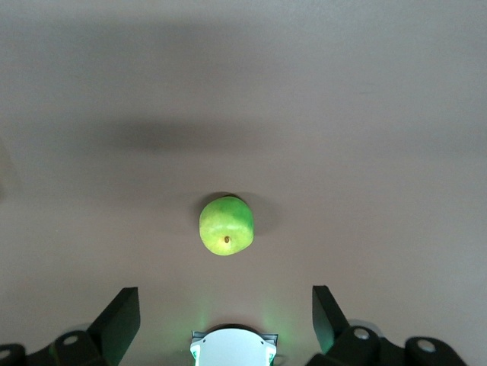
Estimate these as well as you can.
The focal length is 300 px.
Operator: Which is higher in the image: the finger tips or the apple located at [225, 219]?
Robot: The apple located at [225, 219].
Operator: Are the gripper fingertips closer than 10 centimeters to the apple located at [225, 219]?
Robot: No.
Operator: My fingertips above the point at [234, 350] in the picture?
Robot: Yes.
